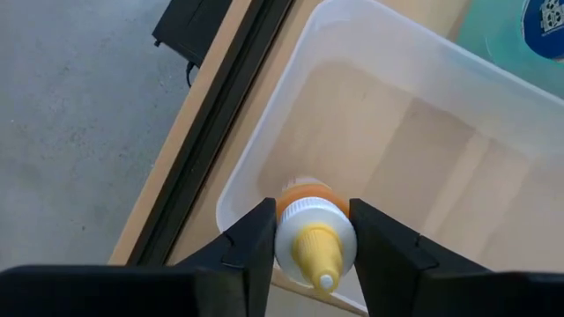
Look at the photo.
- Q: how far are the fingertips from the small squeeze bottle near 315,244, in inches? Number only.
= 1
